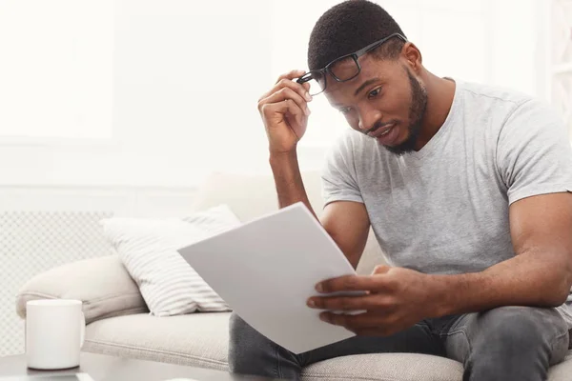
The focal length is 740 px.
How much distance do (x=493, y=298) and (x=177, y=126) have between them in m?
2.17

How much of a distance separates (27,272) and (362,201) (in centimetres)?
172

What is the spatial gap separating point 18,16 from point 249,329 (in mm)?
2105

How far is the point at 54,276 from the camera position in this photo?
6.87 feet

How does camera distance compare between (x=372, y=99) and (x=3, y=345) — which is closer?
(x=372, y=99)

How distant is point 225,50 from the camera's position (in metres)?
3.30

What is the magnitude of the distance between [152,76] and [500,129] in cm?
200

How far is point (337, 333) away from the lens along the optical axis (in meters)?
1.26

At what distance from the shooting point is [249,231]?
41.1 inches

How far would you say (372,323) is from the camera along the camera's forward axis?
1.18 m

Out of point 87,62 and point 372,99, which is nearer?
point 372,99

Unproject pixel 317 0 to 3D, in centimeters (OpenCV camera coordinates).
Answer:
(16, -96, 373)

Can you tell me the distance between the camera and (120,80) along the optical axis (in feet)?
10.2

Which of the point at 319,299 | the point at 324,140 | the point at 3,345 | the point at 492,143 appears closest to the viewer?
the point at 319,299

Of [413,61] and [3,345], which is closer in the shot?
[413,61]

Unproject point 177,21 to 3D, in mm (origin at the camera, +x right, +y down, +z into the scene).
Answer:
(-468, -732, 3207)

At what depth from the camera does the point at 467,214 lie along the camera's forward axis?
1477 mm

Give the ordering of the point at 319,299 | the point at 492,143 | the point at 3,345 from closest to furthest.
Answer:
1. the point at 319,299
2. the point at 492,143
3. the point at 3,345

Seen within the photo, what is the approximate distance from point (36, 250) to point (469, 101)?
6.44 feet

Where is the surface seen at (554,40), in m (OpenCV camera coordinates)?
(1.39, -0.78, 3.83)

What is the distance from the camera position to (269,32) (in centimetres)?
339

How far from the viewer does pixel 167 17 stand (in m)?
3.18

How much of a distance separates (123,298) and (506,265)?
4.01 ft
